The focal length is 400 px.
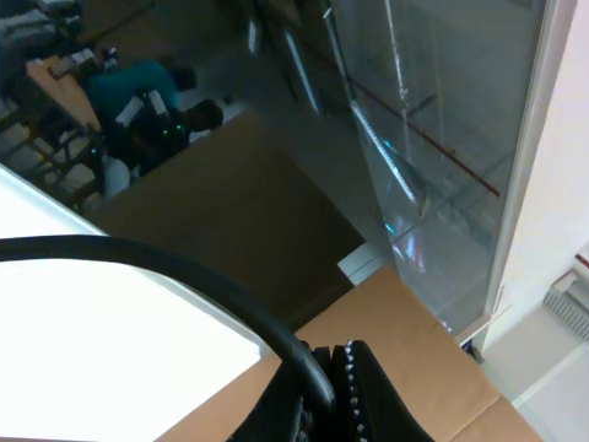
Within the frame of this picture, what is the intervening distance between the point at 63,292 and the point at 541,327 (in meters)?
3.24

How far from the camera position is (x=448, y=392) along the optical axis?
2.783ft

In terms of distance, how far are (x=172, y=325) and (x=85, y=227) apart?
284 mm

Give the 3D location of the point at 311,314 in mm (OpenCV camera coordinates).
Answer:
(46, 252, 1072)

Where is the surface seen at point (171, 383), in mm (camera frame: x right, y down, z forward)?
(-271, 360, 906)

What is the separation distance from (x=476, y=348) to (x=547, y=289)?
27.21 inches

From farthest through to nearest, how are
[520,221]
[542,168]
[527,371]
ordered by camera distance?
[527,371] → [520,221] → [542,168]

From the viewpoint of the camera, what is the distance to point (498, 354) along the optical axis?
290.5 cm

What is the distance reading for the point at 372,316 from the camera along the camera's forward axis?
0.99 m

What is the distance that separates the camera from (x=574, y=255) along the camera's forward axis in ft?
8.04

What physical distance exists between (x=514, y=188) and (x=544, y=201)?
0.26 meters

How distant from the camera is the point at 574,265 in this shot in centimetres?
257.6

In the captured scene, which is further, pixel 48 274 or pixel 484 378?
pixel 484 378

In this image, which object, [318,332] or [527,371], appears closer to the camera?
[318,332]

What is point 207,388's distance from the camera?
3.330 ft

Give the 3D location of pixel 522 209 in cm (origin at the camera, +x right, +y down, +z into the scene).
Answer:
(80.2, -4.1, 133.5)

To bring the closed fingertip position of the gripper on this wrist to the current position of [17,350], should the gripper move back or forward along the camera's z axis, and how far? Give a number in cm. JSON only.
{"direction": "forward", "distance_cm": 52.1}

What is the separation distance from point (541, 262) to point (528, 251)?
390mm

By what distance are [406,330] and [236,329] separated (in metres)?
0.40

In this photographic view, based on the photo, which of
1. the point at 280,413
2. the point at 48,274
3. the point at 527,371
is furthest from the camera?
the point at 527,371

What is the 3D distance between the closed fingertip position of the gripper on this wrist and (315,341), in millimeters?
957

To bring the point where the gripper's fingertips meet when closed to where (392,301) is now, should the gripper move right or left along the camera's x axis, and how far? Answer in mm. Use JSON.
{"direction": "right", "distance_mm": 239}

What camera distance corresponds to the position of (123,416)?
89.5cm

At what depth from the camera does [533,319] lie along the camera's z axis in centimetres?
290.4

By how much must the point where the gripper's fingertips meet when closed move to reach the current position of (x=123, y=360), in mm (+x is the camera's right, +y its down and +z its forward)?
(-322, 224, 668)

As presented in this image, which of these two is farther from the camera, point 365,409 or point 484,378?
point 484,378

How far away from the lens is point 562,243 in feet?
6.62
